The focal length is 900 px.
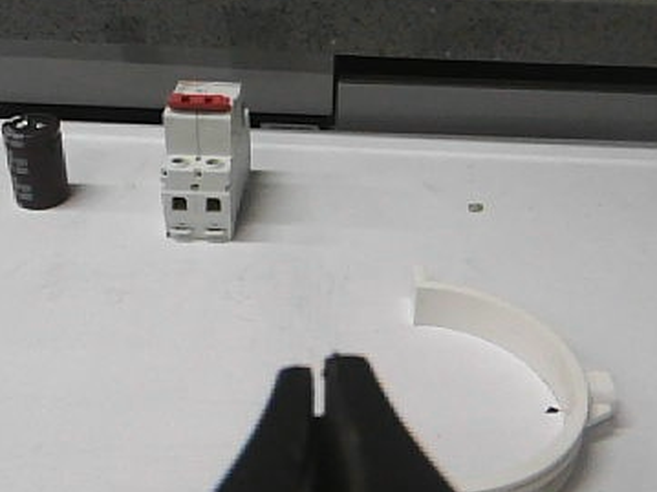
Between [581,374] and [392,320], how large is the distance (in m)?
0.093

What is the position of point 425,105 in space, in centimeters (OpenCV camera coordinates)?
(6.3, -9.1, 57.8)

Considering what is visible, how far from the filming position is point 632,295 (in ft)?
1.452

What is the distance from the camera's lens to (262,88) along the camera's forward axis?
57.8cm

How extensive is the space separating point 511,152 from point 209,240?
0.682 feet

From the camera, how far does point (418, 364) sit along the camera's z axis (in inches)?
15.61

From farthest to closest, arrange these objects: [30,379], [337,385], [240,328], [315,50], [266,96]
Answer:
[266,96], [315,50], [240,328], [30,379], [337,385]

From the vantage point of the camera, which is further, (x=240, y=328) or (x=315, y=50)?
(x=315, y=50)

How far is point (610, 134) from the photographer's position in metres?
0.582

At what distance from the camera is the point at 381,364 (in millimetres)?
396

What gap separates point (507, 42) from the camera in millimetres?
529

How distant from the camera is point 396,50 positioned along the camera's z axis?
0.535 meters

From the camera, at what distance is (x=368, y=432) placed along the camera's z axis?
94mm

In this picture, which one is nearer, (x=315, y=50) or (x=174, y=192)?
(x=174, y=192)

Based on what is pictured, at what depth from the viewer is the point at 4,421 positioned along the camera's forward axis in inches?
14.22

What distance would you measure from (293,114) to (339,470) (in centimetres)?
51.0

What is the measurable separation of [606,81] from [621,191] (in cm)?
8.4

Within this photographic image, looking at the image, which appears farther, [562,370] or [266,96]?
[266,96]

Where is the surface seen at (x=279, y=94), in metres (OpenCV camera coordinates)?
(-0.032, -0.099, 0.580)

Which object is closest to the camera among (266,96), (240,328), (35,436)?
(35,436)

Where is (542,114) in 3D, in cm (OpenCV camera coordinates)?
(13.8, -8.5, 57.7)

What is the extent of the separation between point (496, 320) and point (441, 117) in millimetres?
216

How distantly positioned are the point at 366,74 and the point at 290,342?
235 millimetres
